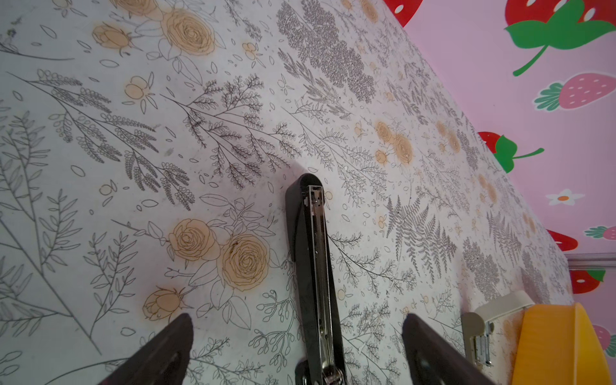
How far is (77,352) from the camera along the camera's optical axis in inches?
4.41

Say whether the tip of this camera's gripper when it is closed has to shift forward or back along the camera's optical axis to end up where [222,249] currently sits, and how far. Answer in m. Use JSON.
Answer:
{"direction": "forward", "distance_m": 0.064}

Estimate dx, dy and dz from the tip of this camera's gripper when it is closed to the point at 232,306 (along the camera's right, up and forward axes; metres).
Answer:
(-0.047, -0.019, 0.060)

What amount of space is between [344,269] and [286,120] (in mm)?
149

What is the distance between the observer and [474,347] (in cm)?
27.7

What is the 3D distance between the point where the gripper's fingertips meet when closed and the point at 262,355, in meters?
0.087

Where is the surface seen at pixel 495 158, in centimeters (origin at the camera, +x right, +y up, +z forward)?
(46.2, 9.6, 50.5)

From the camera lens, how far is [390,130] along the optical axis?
0.304m

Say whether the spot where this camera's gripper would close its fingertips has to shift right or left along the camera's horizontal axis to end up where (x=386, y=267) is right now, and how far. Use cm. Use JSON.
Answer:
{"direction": "right", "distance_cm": 9.8}

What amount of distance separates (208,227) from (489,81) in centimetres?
58.2

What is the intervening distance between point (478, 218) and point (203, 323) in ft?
1.524

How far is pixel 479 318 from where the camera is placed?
0.278 meters

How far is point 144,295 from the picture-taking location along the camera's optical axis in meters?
0.131

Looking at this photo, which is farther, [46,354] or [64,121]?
[64,121]

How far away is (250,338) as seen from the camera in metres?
0.155

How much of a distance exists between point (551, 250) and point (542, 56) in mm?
481

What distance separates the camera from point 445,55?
43.0cm

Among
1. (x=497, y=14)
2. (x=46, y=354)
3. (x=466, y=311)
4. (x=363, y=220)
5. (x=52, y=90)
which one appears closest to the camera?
(x=46, y=354)

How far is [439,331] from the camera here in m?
0.266

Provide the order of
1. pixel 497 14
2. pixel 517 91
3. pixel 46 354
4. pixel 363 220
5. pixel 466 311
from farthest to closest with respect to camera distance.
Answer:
pixel 517 91 > pixel 497 14 > pixel 466 311 > pixel 363 220 > pixel 46 354

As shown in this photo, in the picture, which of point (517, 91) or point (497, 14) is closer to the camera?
point (497, 14)

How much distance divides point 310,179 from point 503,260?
17.95 inches

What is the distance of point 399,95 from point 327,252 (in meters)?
0.292

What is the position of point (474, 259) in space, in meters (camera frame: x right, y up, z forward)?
(0.287, -0.087, 0.351)

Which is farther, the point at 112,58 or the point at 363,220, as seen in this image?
the point at 363,220

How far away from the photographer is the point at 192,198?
0.156 metres

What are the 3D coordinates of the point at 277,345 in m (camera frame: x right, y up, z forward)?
(-0.016, -0.102, 0.164)
